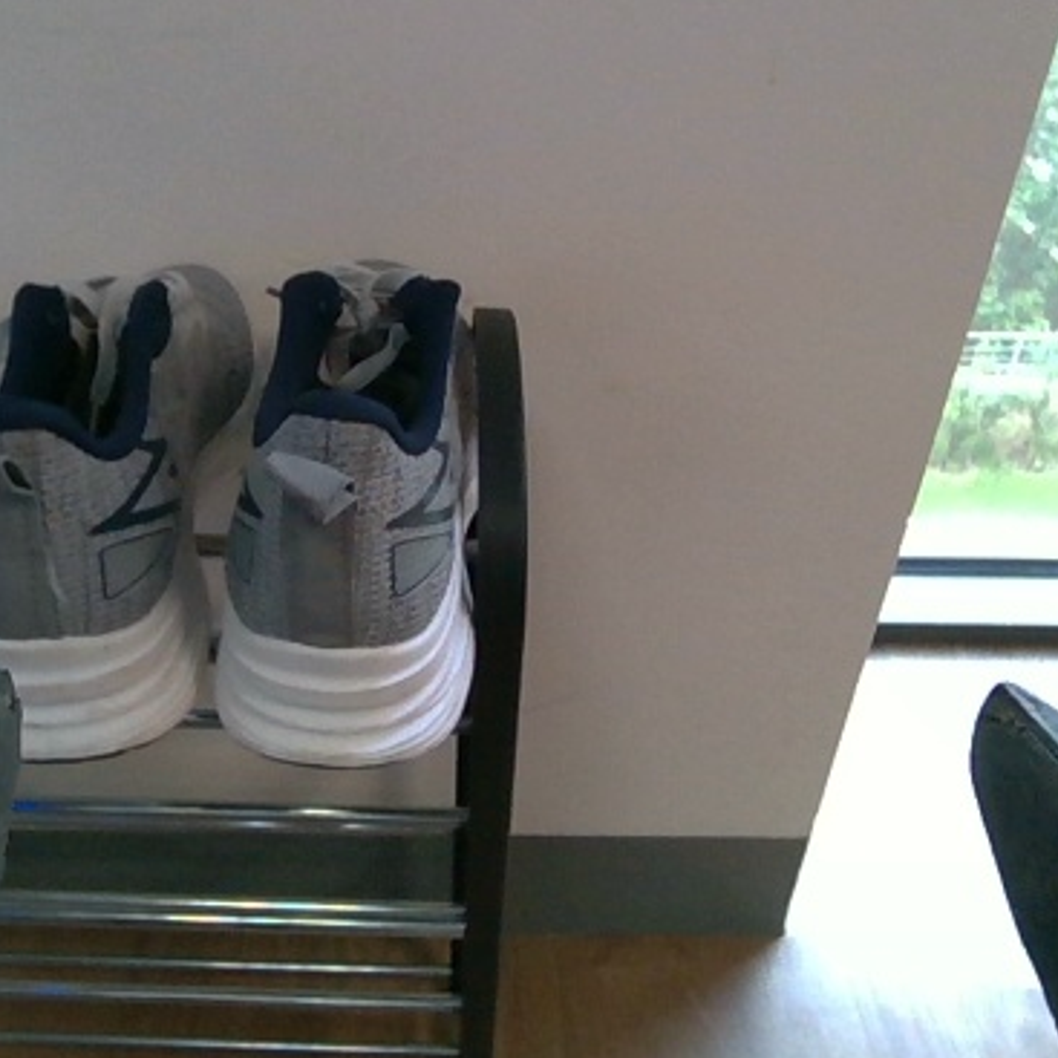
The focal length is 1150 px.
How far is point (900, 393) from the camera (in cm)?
57.9
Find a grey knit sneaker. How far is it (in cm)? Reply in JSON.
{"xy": [73, 563], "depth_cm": 35.7}
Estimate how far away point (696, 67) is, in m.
0.493
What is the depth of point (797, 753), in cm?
75.2
